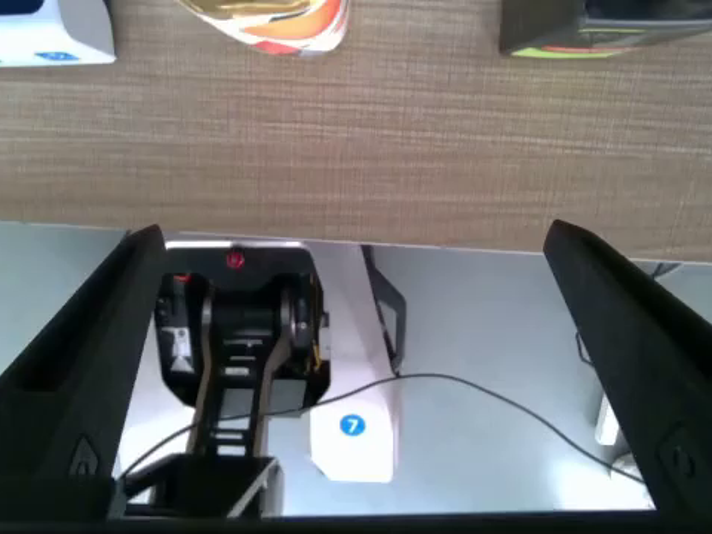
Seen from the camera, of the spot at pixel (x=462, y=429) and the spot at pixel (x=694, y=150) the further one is the spot at pixel (x=462, y=429).
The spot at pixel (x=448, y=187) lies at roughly 29 centimetres from the camera.
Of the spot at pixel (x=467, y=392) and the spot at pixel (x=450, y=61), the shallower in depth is the spot at pixel (x=450, y=61).
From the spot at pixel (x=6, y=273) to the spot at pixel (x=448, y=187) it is 117 centimetres.
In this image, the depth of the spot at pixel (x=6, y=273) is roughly 107 centimetres.
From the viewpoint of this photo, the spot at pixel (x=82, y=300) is 9 centimetres away.
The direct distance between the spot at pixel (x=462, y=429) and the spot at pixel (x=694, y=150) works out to 98 centimetres.
